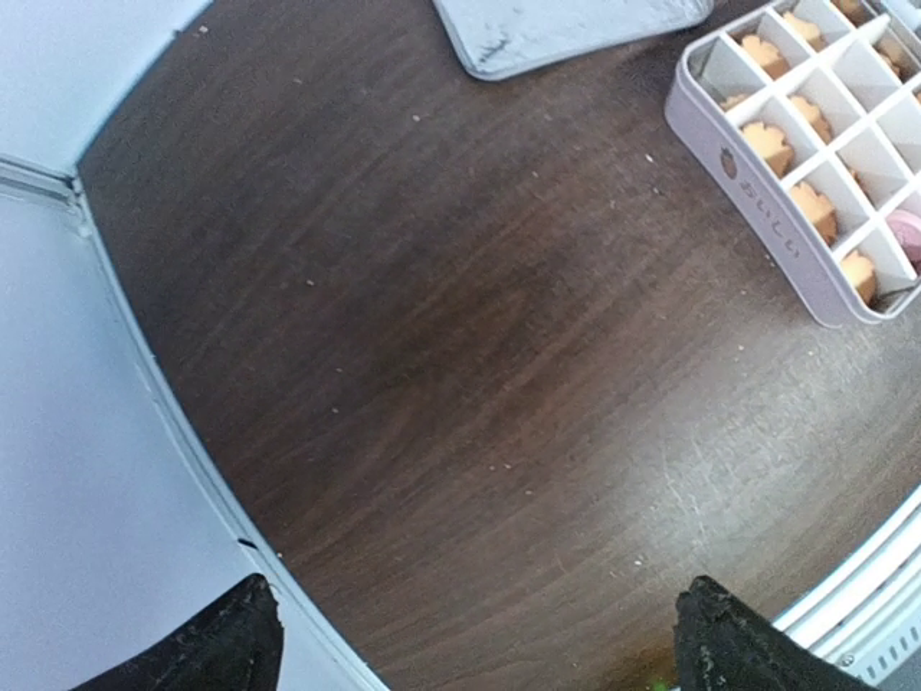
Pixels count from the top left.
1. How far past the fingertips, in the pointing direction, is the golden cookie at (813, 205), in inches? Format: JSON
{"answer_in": 7.1}
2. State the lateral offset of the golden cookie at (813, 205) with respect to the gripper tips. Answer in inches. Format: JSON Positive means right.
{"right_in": 7.6}
